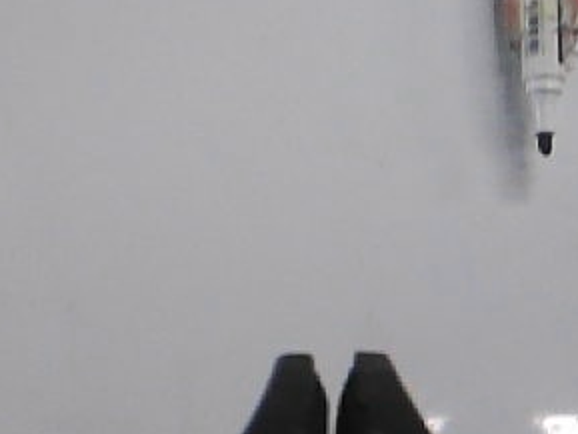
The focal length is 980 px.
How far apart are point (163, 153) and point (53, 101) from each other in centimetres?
4.4

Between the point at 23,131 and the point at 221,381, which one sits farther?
the point at 23,131

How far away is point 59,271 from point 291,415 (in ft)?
0.820

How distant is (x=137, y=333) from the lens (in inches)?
13.01

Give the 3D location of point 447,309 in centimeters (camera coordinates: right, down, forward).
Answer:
(5.3, 3.1, 33.2)

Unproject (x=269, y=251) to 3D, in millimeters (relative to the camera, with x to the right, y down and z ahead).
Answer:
(-7, 11, 337)

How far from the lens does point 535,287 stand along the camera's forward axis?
33.3cm

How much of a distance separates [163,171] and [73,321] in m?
0.058

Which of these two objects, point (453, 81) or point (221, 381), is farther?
point (453, 81)

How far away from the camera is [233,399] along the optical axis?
325 millimetres

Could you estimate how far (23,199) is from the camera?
342mm

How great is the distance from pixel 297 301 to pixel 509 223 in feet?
0.256

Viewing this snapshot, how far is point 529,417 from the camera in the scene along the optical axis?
32.3cm

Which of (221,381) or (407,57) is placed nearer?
(221,381)

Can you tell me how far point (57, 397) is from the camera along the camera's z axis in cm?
32.5

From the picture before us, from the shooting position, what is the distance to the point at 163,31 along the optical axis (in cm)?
35.8

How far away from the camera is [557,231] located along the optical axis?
33.8cm

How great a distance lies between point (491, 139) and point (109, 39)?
142mm

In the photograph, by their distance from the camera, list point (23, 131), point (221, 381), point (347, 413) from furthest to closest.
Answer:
1. point (23, 131)
2. point (221, 381)
3. point (347, 413)

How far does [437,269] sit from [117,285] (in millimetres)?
108

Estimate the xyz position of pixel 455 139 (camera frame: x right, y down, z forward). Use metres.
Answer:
(0.059, -0.028, 0.347)

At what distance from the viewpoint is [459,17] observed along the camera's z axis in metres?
0.360

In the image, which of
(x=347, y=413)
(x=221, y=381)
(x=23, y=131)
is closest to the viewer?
(x=347, y=413)
